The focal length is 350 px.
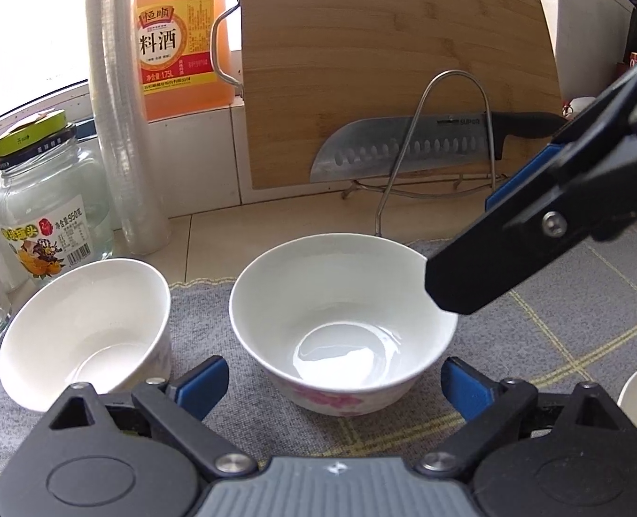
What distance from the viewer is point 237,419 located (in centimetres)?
15.6

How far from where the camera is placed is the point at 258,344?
0.162 metres

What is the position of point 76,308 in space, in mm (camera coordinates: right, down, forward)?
(-154, 29, 181)

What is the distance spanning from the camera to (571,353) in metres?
0.183

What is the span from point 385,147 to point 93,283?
0.237 m

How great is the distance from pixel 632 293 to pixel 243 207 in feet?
1.326

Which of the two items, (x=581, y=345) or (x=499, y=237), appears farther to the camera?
(x=581, y=345)

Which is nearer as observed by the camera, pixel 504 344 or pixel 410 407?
pixel 410 407

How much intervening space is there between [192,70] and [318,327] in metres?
0.266

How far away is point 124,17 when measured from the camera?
0.633 ft

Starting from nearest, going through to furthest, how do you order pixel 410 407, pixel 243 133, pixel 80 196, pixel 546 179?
pixel 546 179 → pixel 410 407 → pixel 80 196 → pixel 243 133

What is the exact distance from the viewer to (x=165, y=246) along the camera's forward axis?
308 millimetres

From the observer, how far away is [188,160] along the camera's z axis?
328 millimetres

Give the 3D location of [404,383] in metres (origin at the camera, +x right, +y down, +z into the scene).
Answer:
(0.032, 0.047, 0.124)

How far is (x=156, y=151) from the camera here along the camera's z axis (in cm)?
31.3

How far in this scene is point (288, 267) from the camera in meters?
0.198

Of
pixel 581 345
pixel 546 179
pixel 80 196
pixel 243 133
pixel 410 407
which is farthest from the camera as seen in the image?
pixel 243 133

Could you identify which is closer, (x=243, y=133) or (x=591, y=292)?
(x=591, y=292)

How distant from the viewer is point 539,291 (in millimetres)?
237

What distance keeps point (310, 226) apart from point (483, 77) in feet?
0.750

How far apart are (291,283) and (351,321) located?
4.4 cm

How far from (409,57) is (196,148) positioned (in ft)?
0.720

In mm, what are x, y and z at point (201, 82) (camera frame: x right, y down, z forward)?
(-114, -172, 296)
